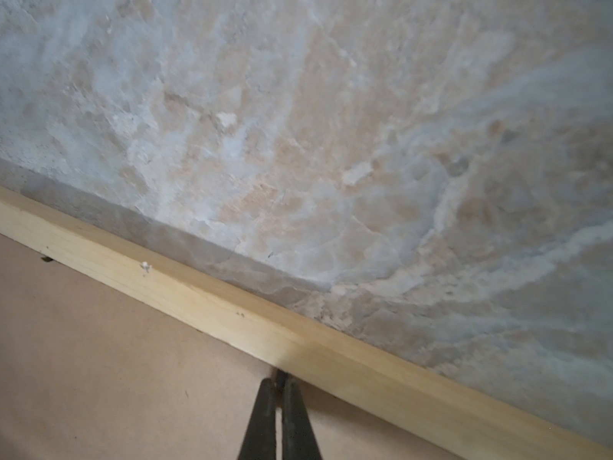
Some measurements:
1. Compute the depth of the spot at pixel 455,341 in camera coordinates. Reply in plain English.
From the viewpoint of this photo, the spot at pixel 455,341 is 3.7 in away.
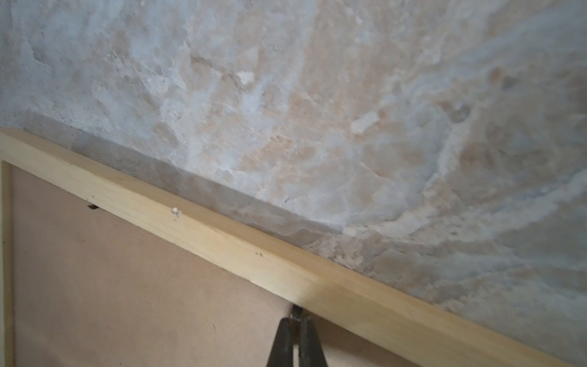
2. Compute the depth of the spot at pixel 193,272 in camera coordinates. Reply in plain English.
From the viewpoint of this photo, the spot at pixel 193,272 is 4.5 in away.
